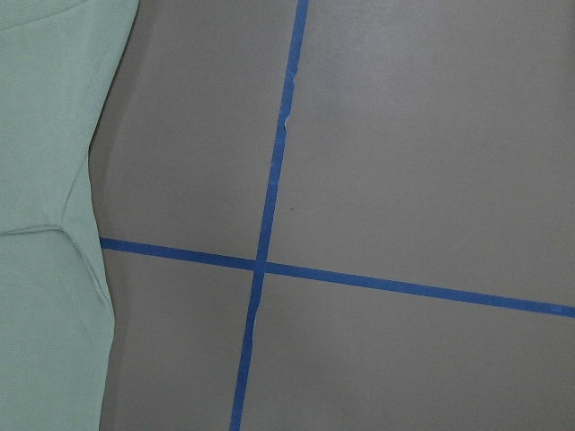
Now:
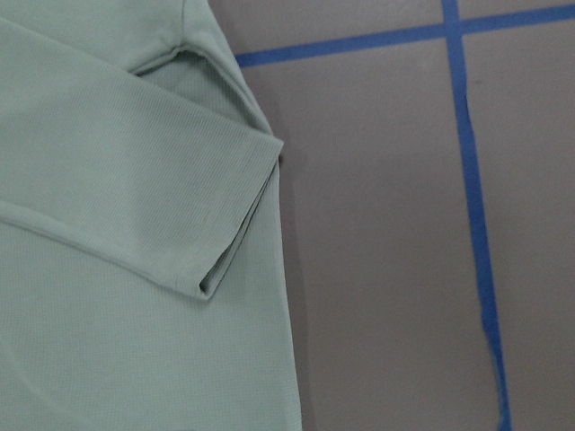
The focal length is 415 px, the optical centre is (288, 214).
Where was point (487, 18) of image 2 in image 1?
[284, 265]
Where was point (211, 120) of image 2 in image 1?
[74, 291]
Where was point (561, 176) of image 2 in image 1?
[303, 382]
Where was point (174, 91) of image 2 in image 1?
[49, 261]
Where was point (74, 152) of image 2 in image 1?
out of view
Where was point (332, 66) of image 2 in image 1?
[172, 272]
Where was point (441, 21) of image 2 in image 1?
[254, 258]
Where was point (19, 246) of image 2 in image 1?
out of view
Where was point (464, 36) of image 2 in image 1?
[266, 274]
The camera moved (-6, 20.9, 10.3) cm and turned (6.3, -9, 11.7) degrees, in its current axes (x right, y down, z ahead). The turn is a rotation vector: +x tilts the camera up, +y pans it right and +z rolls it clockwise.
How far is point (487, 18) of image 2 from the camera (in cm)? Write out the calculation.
Same point in image 1: (284, 265)
Lens distortion: small
Corrected for the turn = (284, 265) rotated by (-6.3, 9, -11.7) degrees = (365, 306)
Parallax in y = 306 - 18 = 288 px
Pixels from centre = 306 - 214 = 92 px
Depth = (focal length * move down - pixels from centre * move ahead) / parallax = (415 * 20.9 - 92 * 10.3) / 288 = (8673.5 - 947.6) / 288 = 7725.9 / 288 = 26.8 cm
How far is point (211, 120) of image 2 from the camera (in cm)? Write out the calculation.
Same point in image 1: (74, 291)
Lens distortion: small
Corrected for the turn = (74, 291) rotated by (-6.3, 9, -11.7) degrees = (169, 367)
Parallax in y = 367 - 120 = 247 px
Pixels from centre = 367 - 214 = 153 px
Depth = (focal length * move down - pixels from centre * move ahead) / parallax = (415 * 20.9 - 153 * 10.3) / 247 = (8673.5 - 1575.9) / 247 = 7097.6 / 247 = 28.7 cm
